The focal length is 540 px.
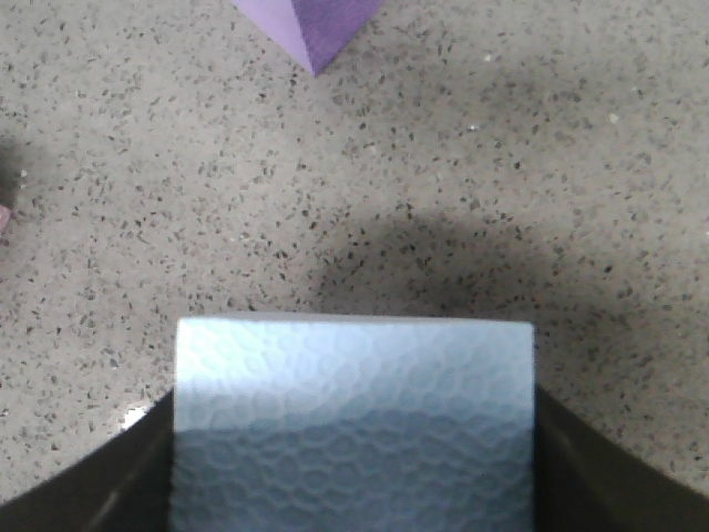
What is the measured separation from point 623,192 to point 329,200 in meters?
0.100

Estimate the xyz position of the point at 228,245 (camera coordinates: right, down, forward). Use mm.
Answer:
(-43, -3, 191)

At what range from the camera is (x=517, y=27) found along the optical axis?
19.2 cm

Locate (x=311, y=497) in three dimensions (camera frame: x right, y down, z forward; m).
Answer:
(-0.006, 0.039, 0.088)

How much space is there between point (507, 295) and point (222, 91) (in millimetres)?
123

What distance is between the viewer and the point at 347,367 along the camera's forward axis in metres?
0.090

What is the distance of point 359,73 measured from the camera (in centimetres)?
19.3

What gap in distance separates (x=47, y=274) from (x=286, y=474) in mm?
145

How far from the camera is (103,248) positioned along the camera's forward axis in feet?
0.632

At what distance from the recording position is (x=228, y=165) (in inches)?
7.60

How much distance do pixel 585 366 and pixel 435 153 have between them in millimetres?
87

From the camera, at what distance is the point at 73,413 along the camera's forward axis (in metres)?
0.188

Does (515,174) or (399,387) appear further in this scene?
(515,174)

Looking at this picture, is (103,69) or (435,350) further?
(103,69)

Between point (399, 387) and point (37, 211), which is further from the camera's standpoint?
point (37, 211)

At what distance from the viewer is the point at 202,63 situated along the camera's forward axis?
19.6cm

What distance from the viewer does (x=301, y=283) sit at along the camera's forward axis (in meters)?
0.189

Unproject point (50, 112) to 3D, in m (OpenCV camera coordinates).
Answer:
(-0.108, -0.050, 0.197)

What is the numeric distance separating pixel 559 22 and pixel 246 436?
0.575 ft

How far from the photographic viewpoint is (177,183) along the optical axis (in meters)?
0.193
